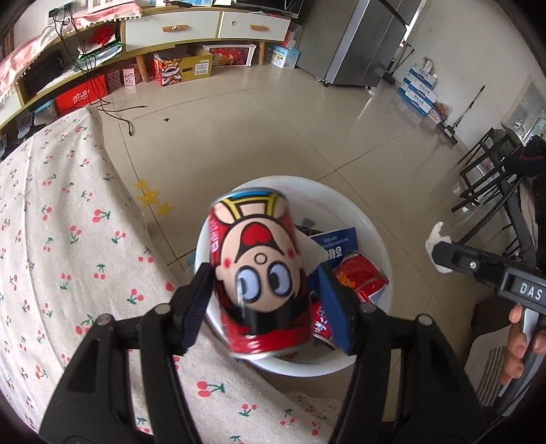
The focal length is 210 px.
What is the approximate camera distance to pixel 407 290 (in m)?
0.536

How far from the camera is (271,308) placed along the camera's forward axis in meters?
0.087

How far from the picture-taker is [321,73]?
1.152m

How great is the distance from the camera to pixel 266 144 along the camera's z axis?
27.60 inches

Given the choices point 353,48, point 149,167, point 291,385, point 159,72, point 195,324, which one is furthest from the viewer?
point 353,48

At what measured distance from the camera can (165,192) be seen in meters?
0.514

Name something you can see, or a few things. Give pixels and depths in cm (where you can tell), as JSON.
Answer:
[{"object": "white trash bin", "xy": [341, 210], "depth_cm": 22.6}, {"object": "grey fridge", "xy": [361, 41]}, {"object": "red drink can", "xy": [259, 273], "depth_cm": 9.1}, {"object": "cherry-print cloth", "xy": [51, 239]}, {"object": "TV cabinet", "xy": [170, 30]}, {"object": "tissue", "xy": [435, 239], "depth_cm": 13.1}]

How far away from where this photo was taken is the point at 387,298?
6.47 inches

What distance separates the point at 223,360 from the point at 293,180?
178 millimetres

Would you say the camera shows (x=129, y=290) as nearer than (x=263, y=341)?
No

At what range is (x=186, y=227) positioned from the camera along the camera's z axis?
0.483 meters

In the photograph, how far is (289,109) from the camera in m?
0.885

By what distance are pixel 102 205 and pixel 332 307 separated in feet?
0.597

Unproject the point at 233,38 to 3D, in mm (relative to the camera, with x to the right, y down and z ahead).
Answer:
(-167, -967, 841)

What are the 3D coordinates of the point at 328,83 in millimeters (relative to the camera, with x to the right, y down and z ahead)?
(431, -889, 1172)

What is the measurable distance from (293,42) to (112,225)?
1.570m

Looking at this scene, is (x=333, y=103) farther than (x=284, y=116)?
Yes

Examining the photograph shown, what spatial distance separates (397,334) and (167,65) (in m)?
1.102
